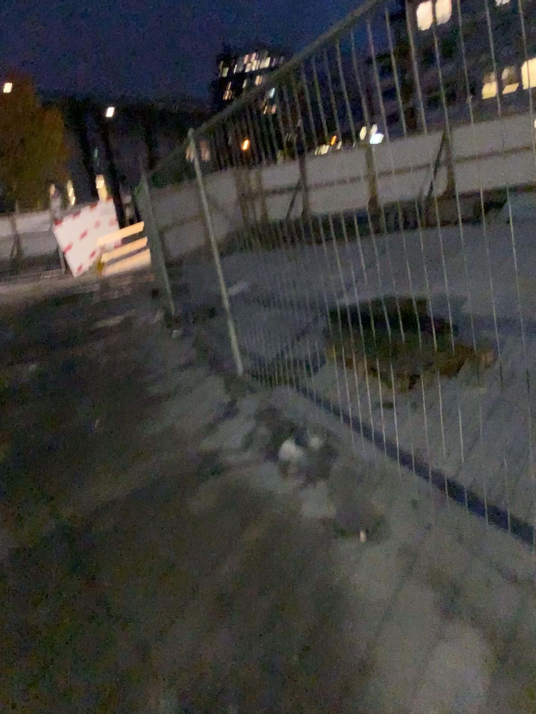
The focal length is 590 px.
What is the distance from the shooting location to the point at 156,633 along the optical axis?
2.21 meters

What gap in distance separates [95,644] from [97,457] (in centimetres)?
202

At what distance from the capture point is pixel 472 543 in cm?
224

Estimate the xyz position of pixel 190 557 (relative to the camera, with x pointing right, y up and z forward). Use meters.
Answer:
(-0.35, -0.94, 2.66)

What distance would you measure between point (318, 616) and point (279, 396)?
5.76 ft

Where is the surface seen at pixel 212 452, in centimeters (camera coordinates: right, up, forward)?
(-35, -67, 385)

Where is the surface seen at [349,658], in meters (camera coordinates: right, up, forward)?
(0.27, -1.00, 1.92)

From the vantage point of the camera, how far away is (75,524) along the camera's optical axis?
3.21 m

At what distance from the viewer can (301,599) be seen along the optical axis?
2.24m

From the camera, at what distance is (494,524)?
2.43 meters

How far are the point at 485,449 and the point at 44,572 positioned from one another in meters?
2.26

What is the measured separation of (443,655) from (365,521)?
832 mm

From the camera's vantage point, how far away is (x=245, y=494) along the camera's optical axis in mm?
3176

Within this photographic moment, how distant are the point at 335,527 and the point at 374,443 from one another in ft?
1.38

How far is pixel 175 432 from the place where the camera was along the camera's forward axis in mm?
4324

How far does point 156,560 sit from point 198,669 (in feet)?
2.49

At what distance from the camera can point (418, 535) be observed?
8.03ft

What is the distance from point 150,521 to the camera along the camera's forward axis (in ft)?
10.1
